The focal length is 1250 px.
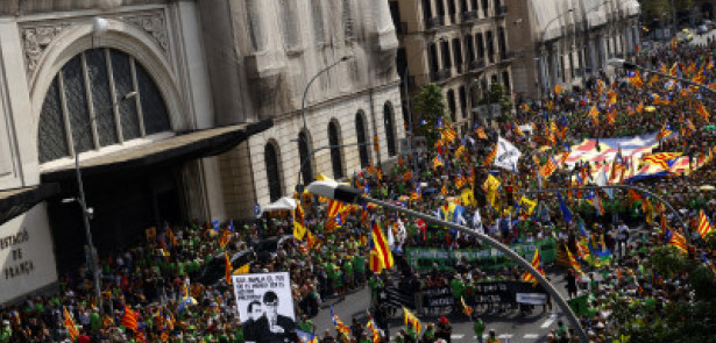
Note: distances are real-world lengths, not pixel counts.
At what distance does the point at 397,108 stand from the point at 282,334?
35.7 metres

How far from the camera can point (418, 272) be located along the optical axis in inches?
1488

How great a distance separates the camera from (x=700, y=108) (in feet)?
180

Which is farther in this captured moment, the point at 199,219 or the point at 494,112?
the point at 494,112

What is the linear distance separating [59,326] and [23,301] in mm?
4161

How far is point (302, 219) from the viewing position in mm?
40763

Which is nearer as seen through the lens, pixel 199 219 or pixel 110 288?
pixel 110 288

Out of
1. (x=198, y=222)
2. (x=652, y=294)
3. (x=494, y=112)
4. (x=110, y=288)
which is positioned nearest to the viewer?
(x=652, y=294)

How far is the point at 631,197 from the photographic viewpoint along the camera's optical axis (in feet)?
133

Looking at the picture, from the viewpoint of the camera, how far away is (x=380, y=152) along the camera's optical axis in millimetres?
63288

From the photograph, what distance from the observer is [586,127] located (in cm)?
5979

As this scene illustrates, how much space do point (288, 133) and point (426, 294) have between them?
2071 centimetres

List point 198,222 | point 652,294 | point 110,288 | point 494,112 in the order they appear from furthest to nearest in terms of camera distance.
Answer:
point 494,112
point 198,222
point 110,288
point 652,294

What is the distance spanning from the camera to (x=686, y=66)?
7606 cm

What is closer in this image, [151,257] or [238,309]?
[238,309]

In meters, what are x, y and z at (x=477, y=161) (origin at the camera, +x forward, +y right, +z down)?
(56.39, 5.39, -0.47)

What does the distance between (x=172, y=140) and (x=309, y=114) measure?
998cm

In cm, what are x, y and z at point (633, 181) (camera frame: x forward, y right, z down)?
(4475, 982, 37)

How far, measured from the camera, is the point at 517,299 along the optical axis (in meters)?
33.3

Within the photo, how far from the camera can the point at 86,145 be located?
143 feet

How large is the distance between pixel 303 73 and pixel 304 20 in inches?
93.5

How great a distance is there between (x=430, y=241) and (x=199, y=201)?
11745 mm

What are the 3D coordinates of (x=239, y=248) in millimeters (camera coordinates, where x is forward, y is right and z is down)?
(42812, -4075, 2636)
